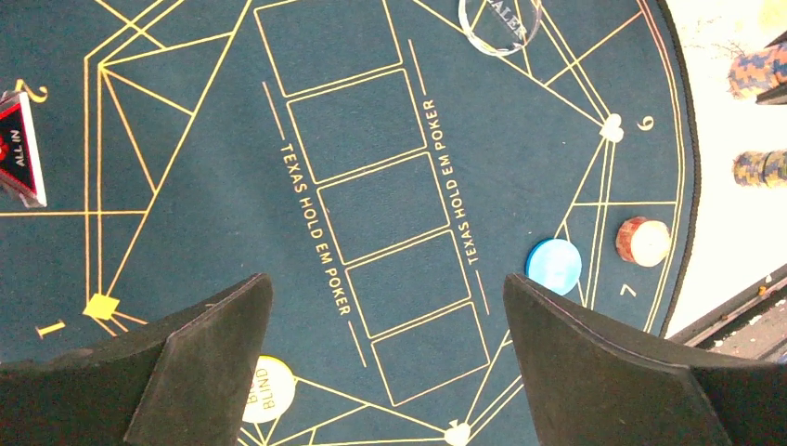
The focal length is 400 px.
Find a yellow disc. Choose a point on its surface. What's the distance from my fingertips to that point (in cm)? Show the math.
Where the fingertips would meet: at (389, 277), depth ~ 14.9 cm
Yellow disc: at (271, 394), depth ~ 29.4 cm
Forward = object depth - fingertip depth = 29.4 - 14.9 = 14.5 cm
Right of the fingertips ~ -9.0 cm
Down from the fingertips ~ 10.5 cm
Total distance = sqrt(forward**2 + right**2 + down**2) = sqrt(14.5**2 + (-9.0)**2 + 10.5**2) = 20.0 cm
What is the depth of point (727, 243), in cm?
38.7
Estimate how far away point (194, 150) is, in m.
0.267
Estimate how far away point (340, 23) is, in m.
0.277
